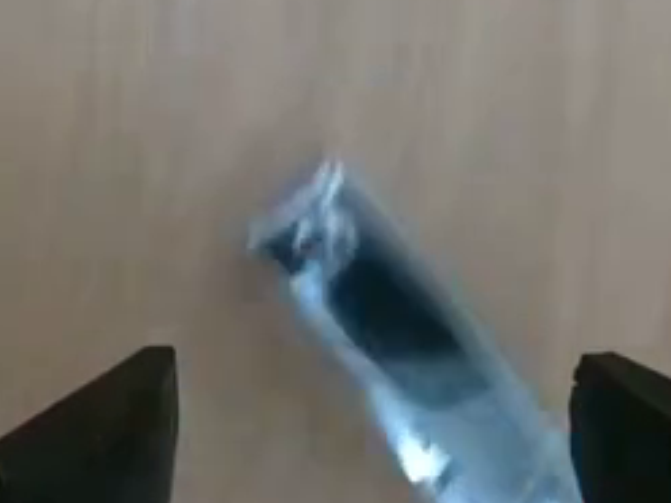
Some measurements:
Distance, the spot at (x=239, y=177) to the spot at (x=96, y=409), in cm?
Measured point to point, the spot at (x=239, y=177) and the spot at (x=96, y=409) are 4.6 cm apart.
How far off is the spot at (x=204, y=285) from whoever took this picture, in cm?
The depth of the spot at (x=204, y=285) is 12.2 cm.
Along the optical axis, what's the offset from the spot at (x=96, y=409) to the spot at (x=477, y=136), in cm?
The range offset of the spot at (x=477, y=136) beyond the spot at (x=96, y=409) is 4.6 cm.
Length of the straight line joining the spot at (x=204, y=285) and the spot at (x=201, y=490), in cm?
The spot at (x=204, y=285) and the spot at (x=201, y=490) are 2.9 cm apart.
Tell me how far into the scene the spot at (x=539, y=434) sits, measured from the camera. I need it in cm.
From the lens, the spot at (x=539, y=434) is about 13.7 cm away.
